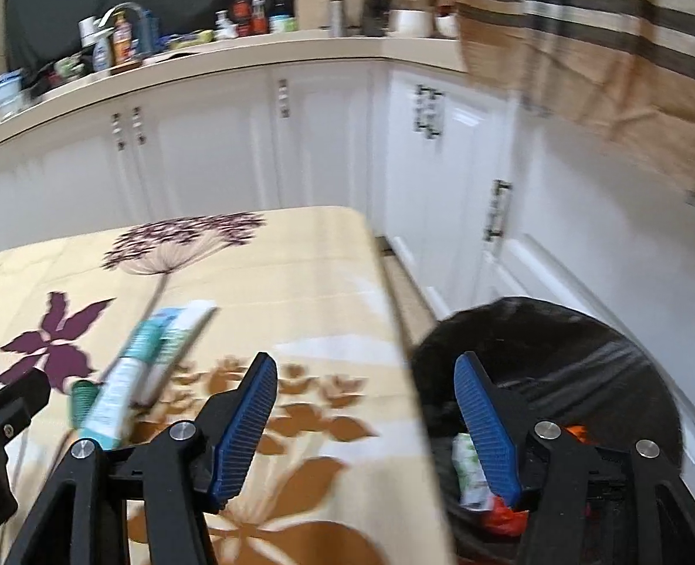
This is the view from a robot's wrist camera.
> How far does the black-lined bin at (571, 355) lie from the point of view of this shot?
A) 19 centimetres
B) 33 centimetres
B)
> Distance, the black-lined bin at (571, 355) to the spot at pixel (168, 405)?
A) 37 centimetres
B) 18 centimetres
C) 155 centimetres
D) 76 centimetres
A)
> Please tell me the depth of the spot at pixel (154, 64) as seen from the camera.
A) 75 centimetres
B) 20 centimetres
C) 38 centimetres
A)
